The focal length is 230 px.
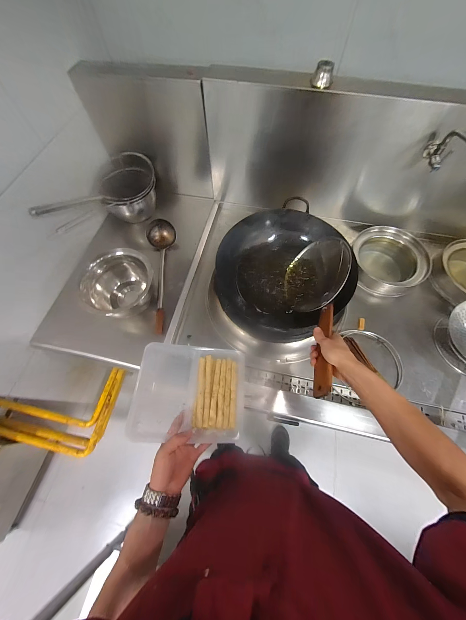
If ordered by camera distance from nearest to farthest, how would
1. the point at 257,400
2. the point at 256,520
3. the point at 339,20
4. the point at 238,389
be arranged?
the point at 256,520 < the point at 238,389 < the point at 257,400 < the point at 339,20

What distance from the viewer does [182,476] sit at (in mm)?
436

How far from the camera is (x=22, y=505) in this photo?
1185 millimetres

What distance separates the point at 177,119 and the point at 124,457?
2.12m

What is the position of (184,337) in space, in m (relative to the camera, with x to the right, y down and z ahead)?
(-0.194, 0.110, 0.906)

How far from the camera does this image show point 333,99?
101.9 centimetres

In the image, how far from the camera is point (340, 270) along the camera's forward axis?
741 millimetres

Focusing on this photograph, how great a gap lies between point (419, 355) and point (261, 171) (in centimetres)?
113.2

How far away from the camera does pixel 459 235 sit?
1.15 meters

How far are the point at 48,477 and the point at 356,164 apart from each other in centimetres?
231.2

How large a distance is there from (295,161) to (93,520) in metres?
2.45

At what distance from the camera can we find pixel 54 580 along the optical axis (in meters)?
1.27

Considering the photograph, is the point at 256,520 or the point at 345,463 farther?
the point at 345,463

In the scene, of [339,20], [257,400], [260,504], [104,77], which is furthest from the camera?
[104,77]

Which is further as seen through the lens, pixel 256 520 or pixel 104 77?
pixel 104 77

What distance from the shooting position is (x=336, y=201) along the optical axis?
3.722 feet

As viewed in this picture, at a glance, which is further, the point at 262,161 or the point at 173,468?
the point at 262,161

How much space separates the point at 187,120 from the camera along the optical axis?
1.16 m

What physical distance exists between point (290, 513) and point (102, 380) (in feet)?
3.93

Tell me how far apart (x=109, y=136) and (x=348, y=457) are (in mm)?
2072

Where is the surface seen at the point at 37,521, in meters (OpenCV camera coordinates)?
(-1.068, 1.155, 1.237)

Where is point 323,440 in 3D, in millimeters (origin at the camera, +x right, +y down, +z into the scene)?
(561, 813, 1412)

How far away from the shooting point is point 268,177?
1.22m
